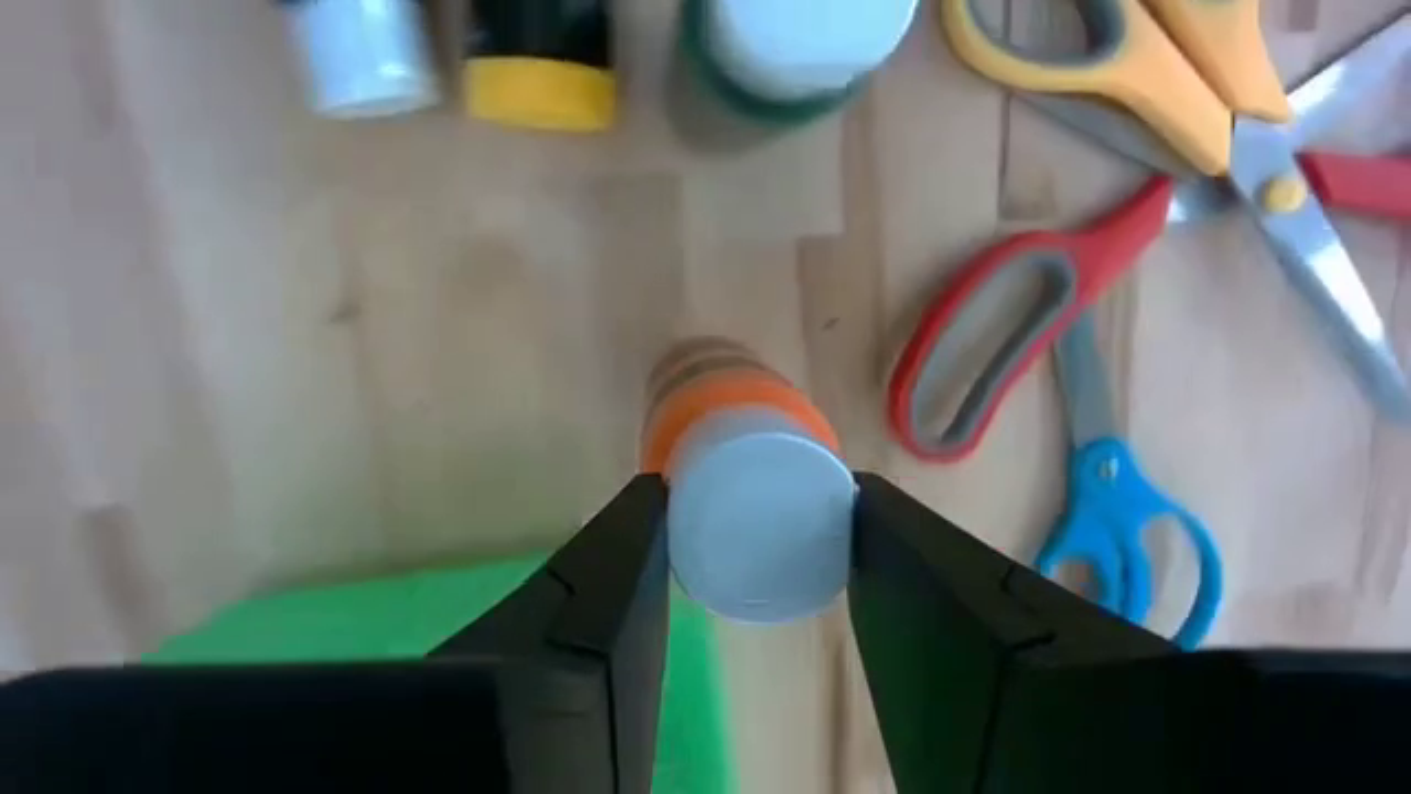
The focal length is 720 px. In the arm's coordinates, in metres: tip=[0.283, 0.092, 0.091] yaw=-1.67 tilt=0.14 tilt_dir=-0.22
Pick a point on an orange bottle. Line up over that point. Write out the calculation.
Orange bottle: at (746, 495)
Where the gripper would land: (768, 517)
Error right in the picture ≈ -0.004 m
Error up in the picture ≈ 0.008 m
Picture right, in the arm's axes = (cos(yaw), sin(yaw)) = (cos(-1.67), sin(-1.67)) = (-0.099, -0.995)
Picture up, in the arm's axes = (-sin(yaw), cos(yaw)) = (0.995, -0.099)
Move = error right * picture right + error up * picture up = -0.004 * (-0.099, -0.995) + 0.008 * (0.995, -0.099) = (0.008, 0.003) m
New position = tip + move = (0.283, 0.092) + (0.008, 0.003) = (0.291, 0.095) m
Distance to move = sqrt(0.008^2 + 0.003^2) = 0.009 m
Lined up before moving (within 0.02 m)? 0.009 < 0.02, so yes
